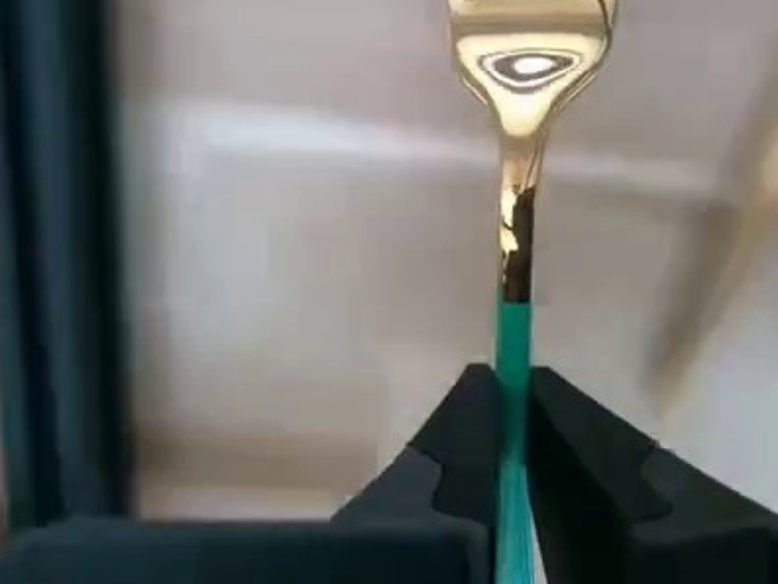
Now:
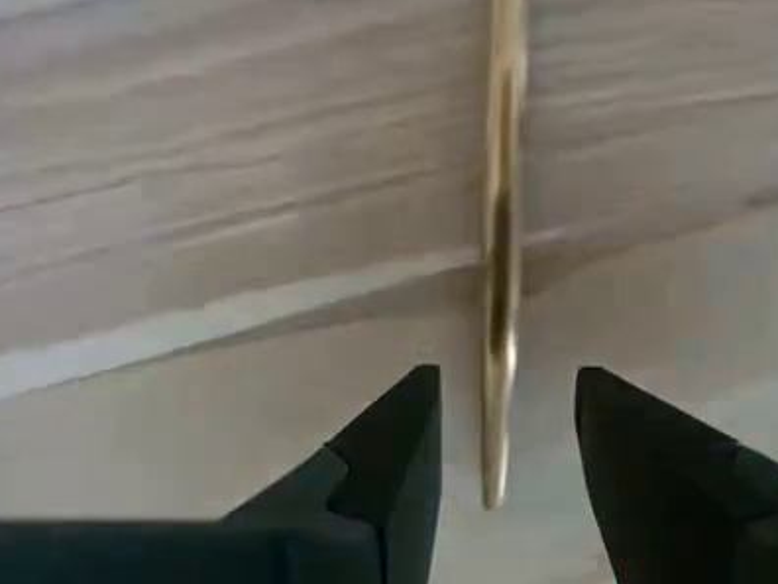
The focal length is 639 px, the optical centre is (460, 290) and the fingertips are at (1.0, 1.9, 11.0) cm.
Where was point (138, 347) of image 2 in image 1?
[389, 149]
